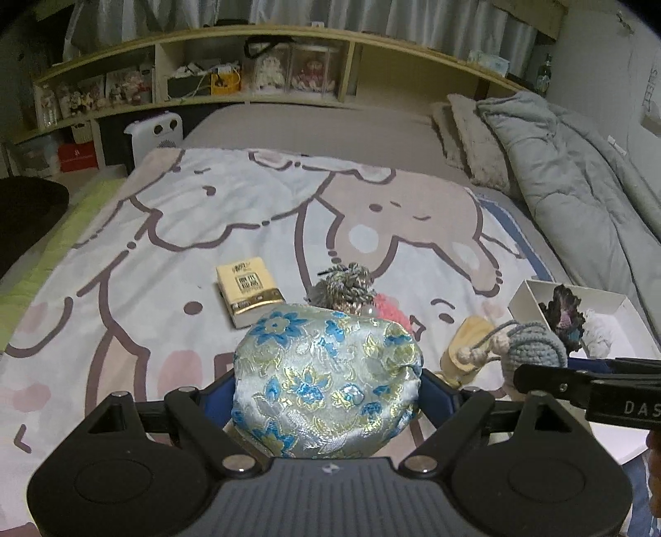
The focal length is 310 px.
the blue-and-gold floral brocade pouch at (326, 376) / the cartoon blanket at (207, 215) distance (m): 0.372
distance from the yellow tissue pack at (250, 291) to point (136, 195) (m): 0.321
the cartoon blanket at (207, 215) depth (from camera) (m): 0.412
the yellow tissue pack at (250, 291) distance from viewpoint (m): 0.298
foreground pick, point (510, 69) vs the blue-and-gold floral brocade pouch at (326, 376): blue-and-gold floral brocade pouch at (326, 376)
distance camera to point (568, 254) (m): 0.514
more distant of point (270, 282) / point (136, 195): point (136, 195)
